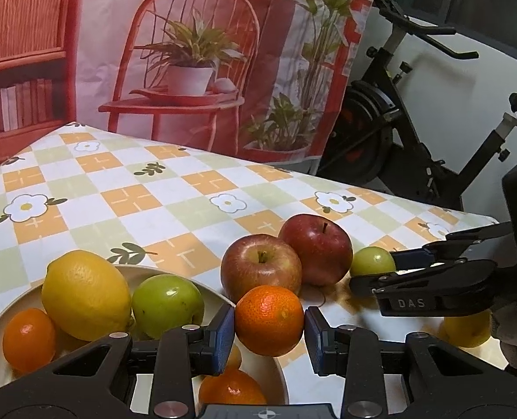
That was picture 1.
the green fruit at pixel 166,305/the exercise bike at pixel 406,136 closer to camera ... The green fruit
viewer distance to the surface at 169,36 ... 72.7 cm
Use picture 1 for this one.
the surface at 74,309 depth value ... 16.8 cm
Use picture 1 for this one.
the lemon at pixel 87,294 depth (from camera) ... 17.3 cm
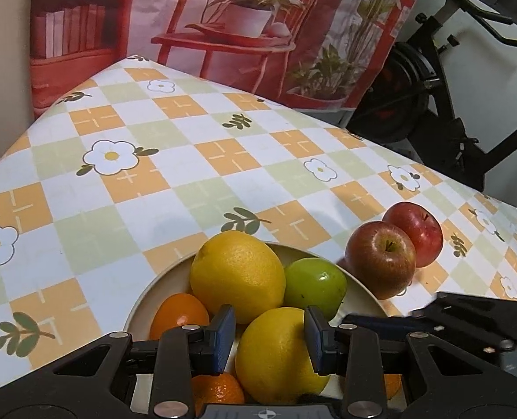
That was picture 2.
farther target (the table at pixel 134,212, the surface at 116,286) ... The table at pixel 134,212
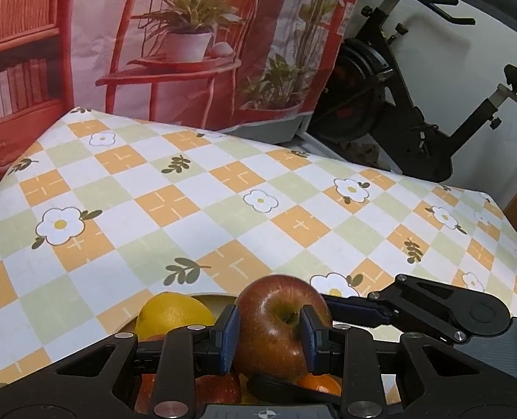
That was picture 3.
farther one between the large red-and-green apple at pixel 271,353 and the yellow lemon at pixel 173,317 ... The yellow lemon
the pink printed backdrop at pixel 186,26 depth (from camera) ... 73.0 cm
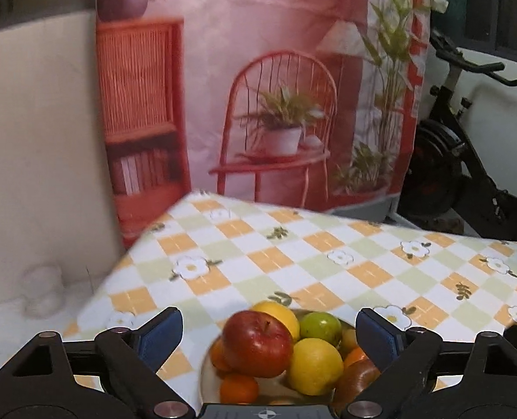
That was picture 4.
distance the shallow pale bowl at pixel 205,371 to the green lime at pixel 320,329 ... 12.7 cm
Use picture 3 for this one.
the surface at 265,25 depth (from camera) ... 91.2 cm
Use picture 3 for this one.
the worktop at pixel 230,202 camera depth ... 39.2 cm
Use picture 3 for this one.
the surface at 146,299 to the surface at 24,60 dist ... 57.4 cm
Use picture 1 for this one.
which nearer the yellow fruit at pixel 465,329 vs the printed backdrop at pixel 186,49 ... The yellow fruit
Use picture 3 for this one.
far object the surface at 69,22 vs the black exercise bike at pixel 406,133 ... The black exercise bike at pixel 406,133
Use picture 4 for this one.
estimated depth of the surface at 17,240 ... 96.4 cm
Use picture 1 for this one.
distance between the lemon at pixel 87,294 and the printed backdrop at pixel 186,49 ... 77.5 cm
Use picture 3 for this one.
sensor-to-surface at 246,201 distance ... 40.2 cm
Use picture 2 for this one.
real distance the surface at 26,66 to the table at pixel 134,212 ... 80.7 cm
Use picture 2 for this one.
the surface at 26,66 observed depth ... 68.9 cm
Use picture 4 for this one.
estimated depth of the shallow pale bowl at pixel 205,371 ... 30.0 cm
